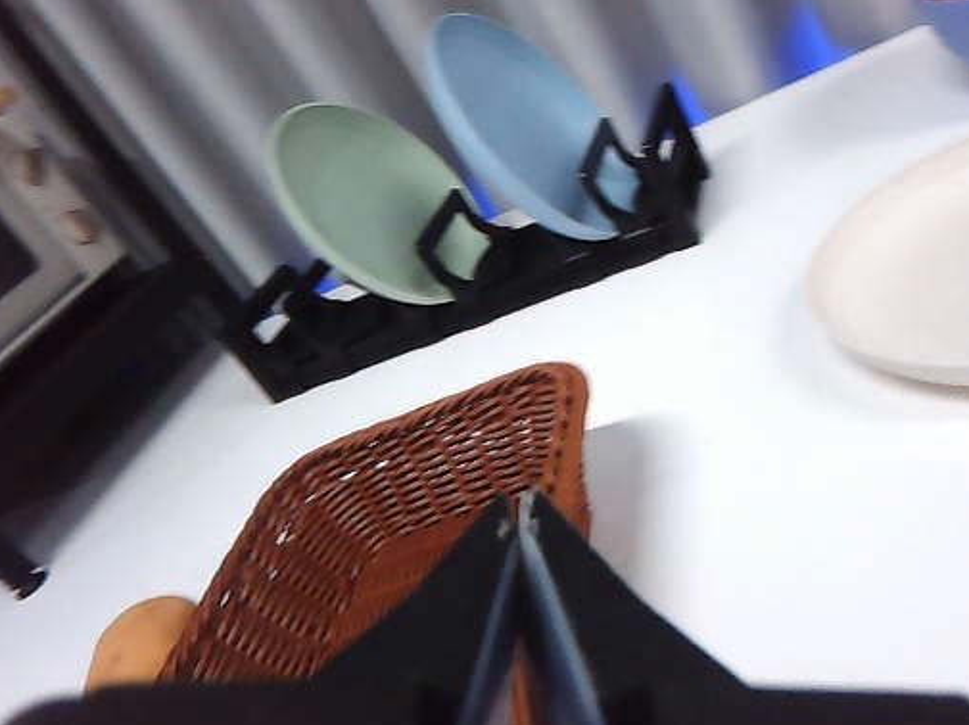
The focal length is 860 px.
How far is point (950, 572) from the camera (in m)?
0.294
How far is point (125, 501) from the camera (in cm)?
74.0
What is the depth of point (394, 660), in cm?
8.2
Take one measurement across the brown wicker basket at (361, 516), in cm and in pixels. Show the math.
Actual size ≈ 20.0 cm
Opposite edges: (187, 628), (582, 423)
Size in pixels = √((582 - 187)² + (628 - 423)²) = 445 px
